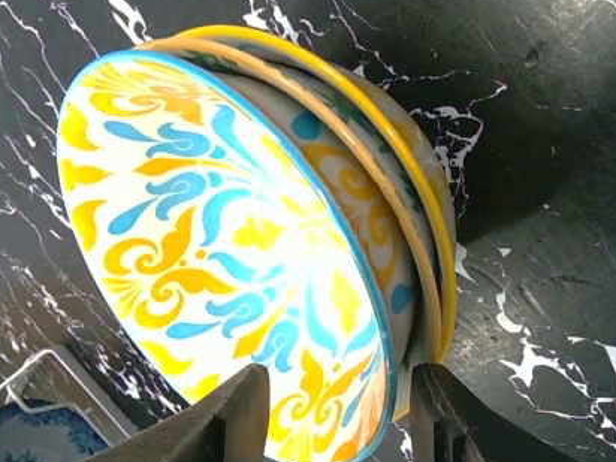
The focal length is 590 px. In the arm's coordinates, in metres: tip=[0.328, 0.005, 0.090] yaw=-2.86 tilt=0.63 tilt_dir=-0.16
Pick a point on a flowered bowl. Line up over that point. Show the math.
Flowered bowl: pixel (223, 250)
Going straight down, the gripper lands at: (468, 247)
Error right in the image: about -0.070 m
Error up in the image: about -0.003 m
Image right, in the arm's axes = (cos(yaw), sin(yaw)) = (cos(-2.86), sin(-2.86)) = (-0.961, -0.278)
Image up, in the arm's axes = (-sin(yaw), cos(yaw)) = (0.278, -0.961)
Move = error right * image right + error up * image up = -0.070 * (-0.961, -0.278) + (-0.003) * (0.278, -0.961) = (0.066, 0.022) m
Target = tip + move = (0.328, 0.005) + (0.066, 0.022) = (0.394, 0.027) m
Distance to move = sqrt(0.066^2 + 0.022^2) = 0.070 m
Lined up before the move (within 0.02 m)? 0.070 >= 0.02, so no
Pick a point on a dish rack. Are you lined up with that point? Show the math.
Dish rack: pixel (50, 376)
Going straight down, the gripper lands at: (468, 247)
Error right in the image: about -0.340 m
Error up in the image: about -0.226 m
Image right, in the arm's axes = (cos(yaw), sin(yaw)) = (cos(-2.86), sin(-2.86)) = (-0.961, -0.278)
Image up, in the arm's axes = (-sin(yaw), cos(yaw)) = (0.278, -0.961)
Move = error right * image right + error up * image up = -0.340 * (-0.961, -0.278) + (-0.226) * (0.278, -0.961) = (0.264, 0.312) m
Target = tip + move = (0.328, 0.005) + (0.264, 0.312) = (0.592, 0.317) m
Distance to move = sqrt(0.264^2 + 0.312^2) = 0.409 m
Lined up (within 0.02 m)? 0.409 >= 0.02, so no
